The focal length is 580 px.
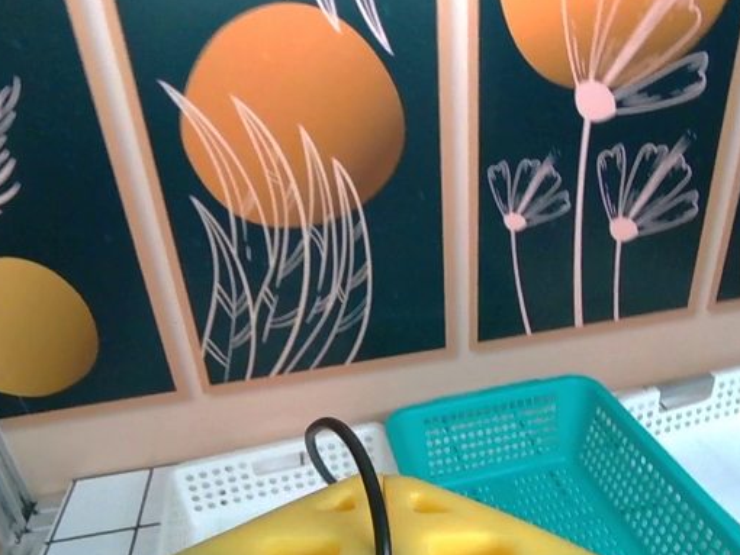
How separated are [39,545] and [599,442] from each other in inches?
26.24

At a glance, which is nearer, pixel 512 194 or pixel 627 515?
pixel 627 515

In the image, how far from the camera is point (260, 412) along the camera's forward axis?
748 mm

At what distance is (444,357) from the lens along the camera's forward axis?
761mm

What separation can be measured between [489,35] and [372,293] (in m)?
0.315

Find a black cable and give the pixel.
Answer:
[379, 515]

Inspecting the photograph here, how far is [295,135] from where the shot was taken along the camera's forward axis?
0.612 m

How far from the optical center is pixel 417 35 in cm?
59.1

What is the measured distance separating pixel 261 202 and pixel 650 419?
531 millimetres

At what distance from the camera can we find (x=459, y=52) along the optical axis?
23.79 inches

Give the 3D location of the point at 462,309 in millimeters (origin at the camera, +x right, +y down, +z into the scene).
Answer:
(118, 41, 734)

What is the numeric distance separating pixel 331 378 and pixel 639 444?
368 mm

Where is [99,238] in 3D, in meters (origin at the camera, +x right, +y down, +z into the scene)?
(-0.293, -0.042, 0.621)

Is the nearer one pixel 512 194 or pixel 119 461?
pixel 512 194

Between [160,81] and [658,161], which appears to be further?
[658,161]

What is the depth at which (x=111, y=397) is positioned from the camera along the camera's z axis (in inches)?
27.69

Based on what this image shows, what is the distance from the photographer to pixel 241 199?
630mm

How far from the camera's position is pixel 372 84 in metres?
0.604
